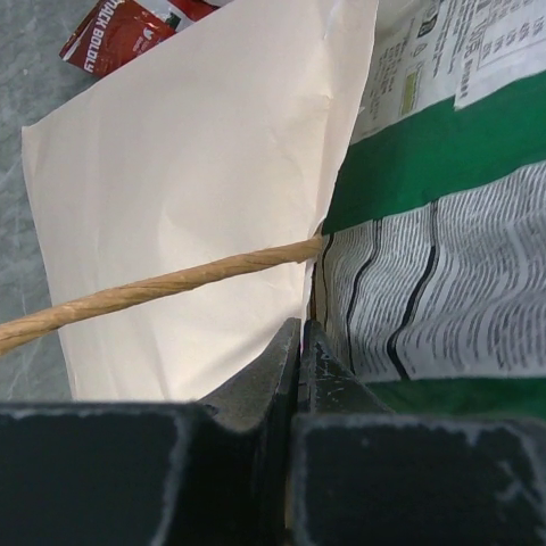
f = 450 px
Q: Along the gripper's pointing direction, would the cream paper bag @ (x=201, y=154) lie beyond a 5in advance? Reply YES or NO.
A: NO
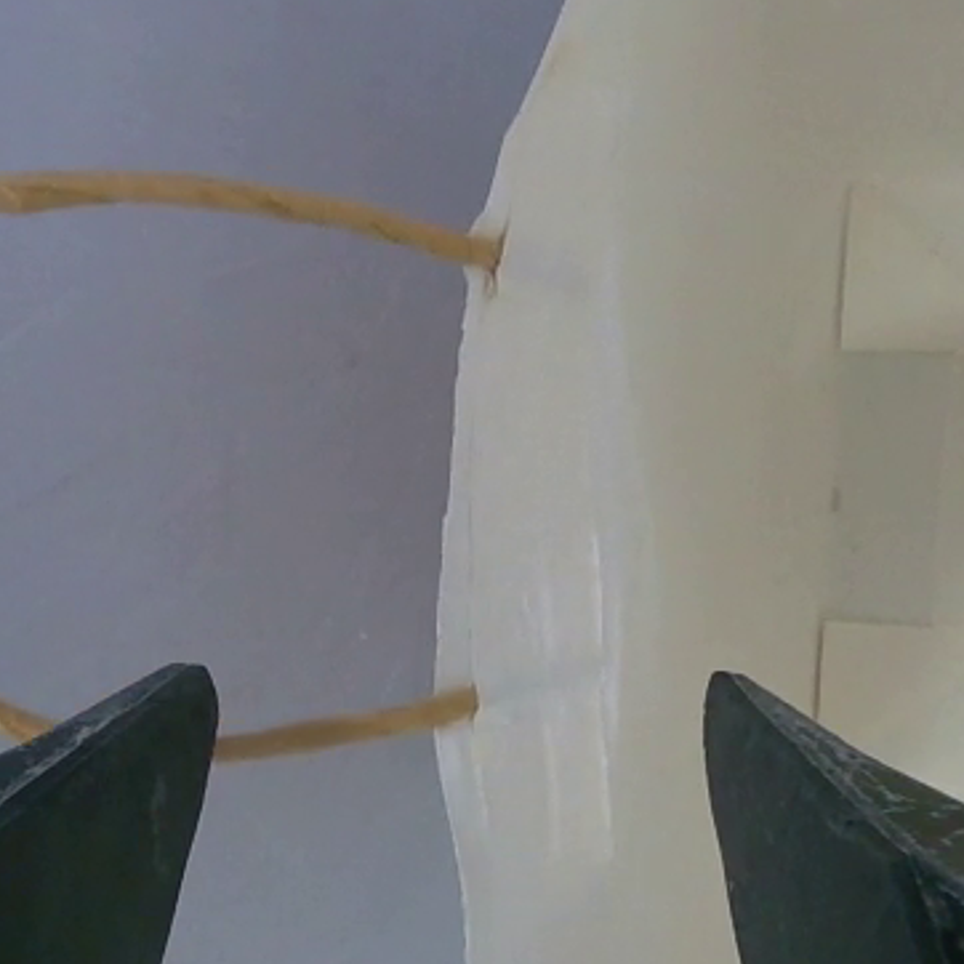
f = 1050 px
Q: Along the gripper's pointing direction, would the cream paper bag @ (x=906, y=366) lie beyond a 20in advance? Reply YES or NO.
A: NO
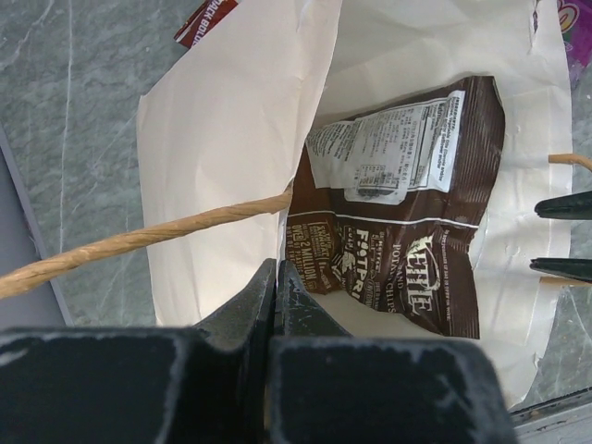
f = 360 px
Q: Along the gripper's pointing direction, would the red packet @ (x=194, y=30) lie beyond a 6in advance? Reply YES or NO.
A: YES
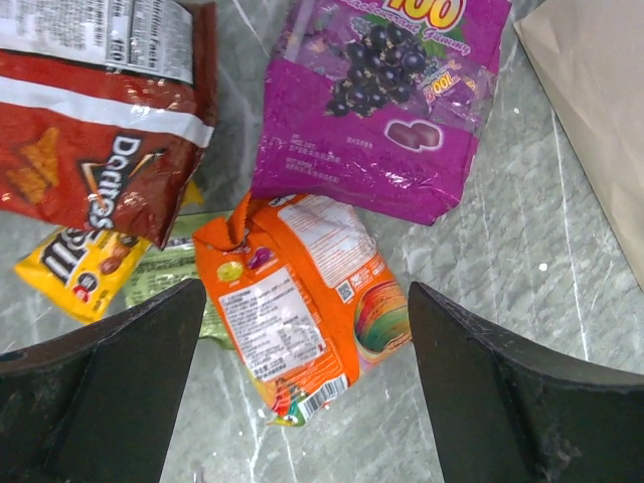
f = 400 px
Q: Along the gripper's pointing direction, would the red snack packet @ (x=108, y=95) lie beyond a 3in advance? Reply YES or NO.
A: YES
